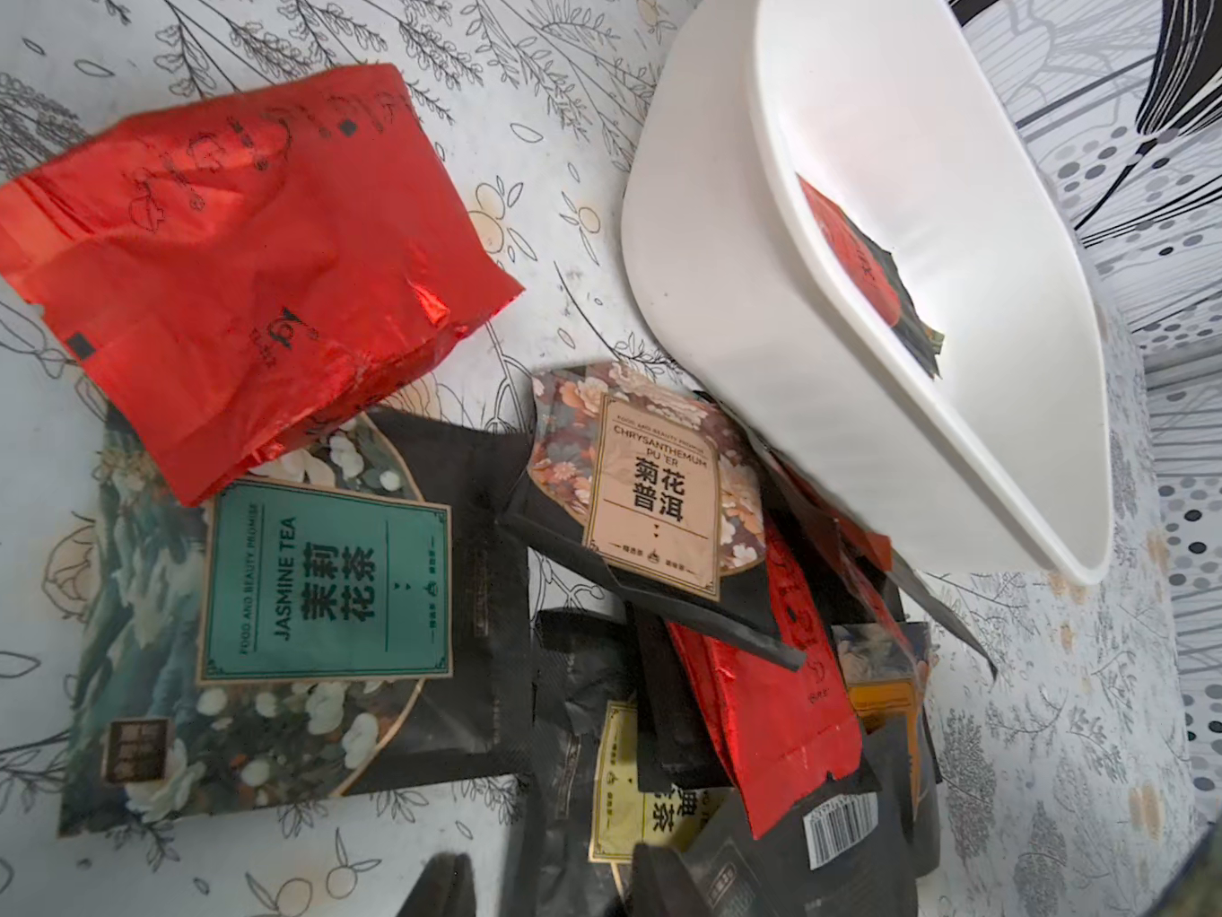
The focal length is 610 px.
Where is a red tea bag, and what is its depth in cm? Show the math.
Location: (249, 257)
Opposite edges: (77, 359), (435, 156)
Size in pixels = √((435 - 77)² + (359 - 156)²) = 412 px
Actual size ≈ 8.1 cm
Distance from the camera = focal length · actual size / size in pixels = 610 · 8.1 / 412 = 12.0 cm
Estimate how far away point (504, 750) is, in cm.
14.1
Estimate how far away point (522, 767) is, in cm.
14.3
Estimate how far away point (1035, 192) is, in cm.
26.3
